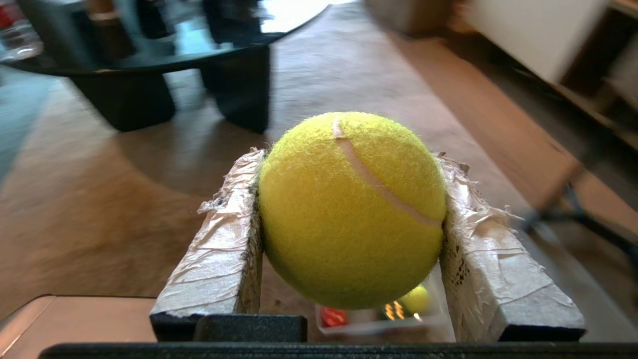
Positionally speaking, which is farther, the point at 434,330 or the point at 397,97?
the point at 397,97

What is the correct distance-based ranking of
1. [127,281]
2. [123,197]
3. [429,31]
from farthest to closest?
[429,31] → [123,197] → [127,281]

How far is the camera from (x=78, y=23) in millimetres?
741

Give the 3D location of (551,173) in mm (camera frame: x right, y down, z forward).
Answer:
(772, -27, 1049)

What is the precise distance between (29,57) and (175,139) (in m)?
0.51

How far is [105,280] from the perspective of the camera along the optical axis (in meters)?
0.79

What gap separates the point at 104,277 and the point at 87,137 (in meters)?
0.59

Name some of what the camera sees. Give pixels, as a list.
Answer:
- clear box (369, 326)
- fuzzy yellow-green tennis ball (351, 209)

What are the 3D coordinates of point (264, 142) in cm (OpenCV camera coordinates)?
(-18.8, -13.7, 111.5)

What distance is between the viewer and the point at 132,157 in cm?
106.9

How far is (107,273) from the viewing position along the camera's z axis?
803 millimetres

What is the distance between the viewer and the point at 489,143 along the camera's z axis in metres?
1.14

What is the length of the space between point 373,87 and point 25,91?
1.45 metres

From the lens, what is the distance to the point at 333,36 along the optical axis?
1644mm

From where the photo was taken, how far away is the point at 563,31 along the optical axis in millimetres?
1091

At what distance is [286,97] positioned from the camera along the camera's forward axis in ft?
4.25

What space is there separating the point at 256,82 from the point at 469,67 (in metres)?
1.06

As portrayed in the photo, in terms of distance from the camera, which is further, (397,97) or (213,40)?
(397,97)
